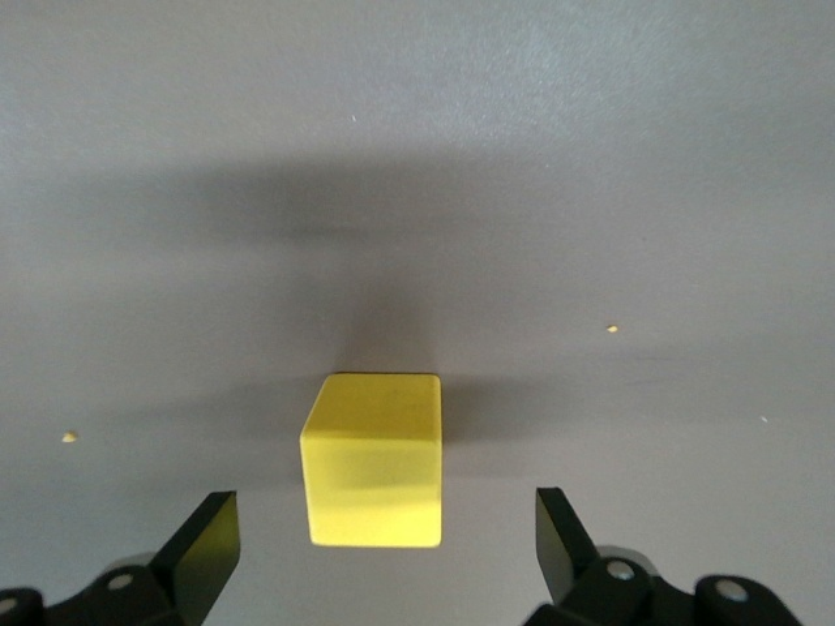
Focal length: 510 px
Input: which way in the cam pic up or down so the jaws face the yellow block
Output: Up.
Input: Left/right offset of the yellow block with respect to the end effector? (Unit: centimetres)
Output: Left 0.6 cm.
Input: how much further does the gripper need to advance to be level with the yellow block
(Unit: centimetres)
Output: Around 2.0 cm.
